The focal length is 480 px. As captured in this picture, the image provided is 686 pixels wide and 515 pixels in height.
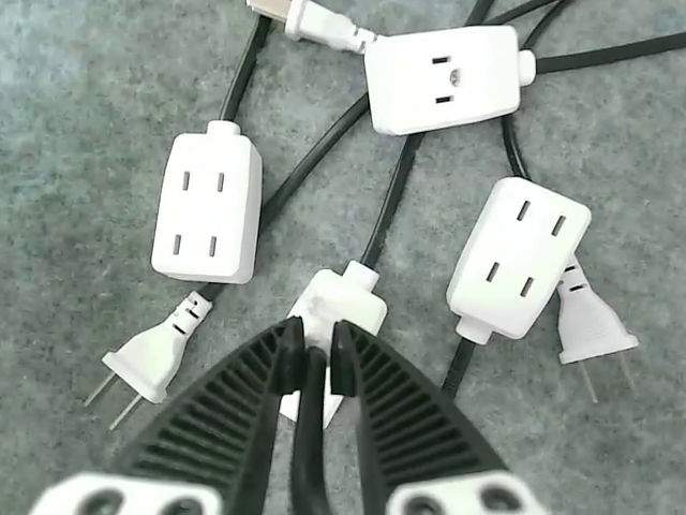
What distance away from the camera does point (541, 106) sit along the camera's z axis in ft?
0.59

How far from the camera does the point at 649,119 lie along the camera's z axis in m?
0.18

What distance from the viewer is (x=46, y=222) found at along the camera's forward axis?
179 mm

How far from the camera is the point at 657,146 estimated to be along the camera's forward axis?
178 millimetres

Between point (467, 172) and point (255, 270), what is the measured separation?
3.39 inches

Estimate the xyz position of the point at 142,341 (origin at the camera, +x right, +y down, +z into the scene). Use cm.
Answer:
(-7.2, 2.9, 16.6)

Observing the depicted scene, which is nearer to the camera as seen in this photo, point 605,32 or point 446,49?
point 446,49

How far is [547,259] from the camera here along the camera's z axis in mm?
154

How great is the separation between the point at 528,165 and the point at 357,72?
0.07 meters

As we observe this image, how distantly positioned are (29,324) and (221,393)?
0.392 ft

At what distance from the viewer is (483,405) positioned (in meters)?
0.17

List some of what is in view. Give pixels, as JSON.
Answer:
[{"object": "black cord", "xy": [308, 429]}]

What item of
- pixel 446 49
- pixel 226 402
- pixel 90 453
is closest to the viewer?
pixel 226 402

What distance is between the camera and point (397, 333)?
0.18m

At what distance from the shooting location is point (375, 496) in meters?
0.08

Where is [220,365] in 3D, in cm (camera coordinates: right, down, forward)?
(-3.0, 2.4, 10.8)

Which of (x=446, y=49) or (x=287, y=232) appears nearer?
(x=446, y=49)

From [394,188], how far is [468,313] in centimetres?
5.2
